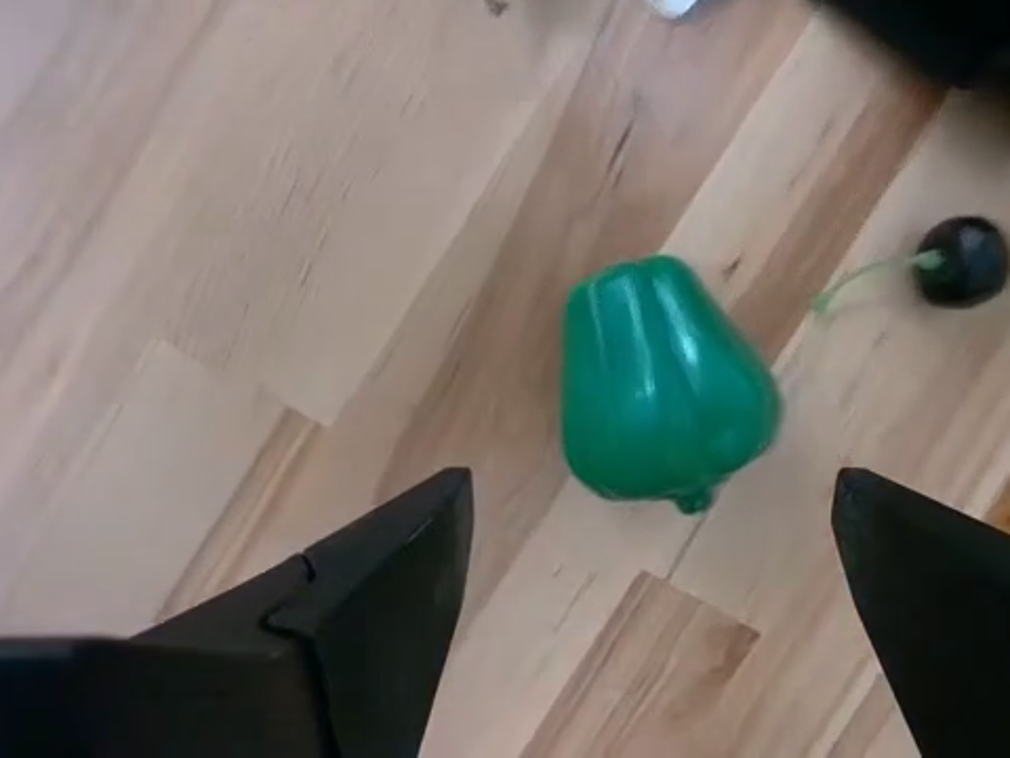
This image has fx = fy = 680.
<question>I want to know how far the dark berry is from the camera.</question>
<answer>about 17.4 cm</answer>
<question>I want to know how far the green pepper is from the camera.</question>
<answer>about 14.0 cm</answer>
<question>width of the green pepper?</question>
<answer>about 4.7 cm</answer>
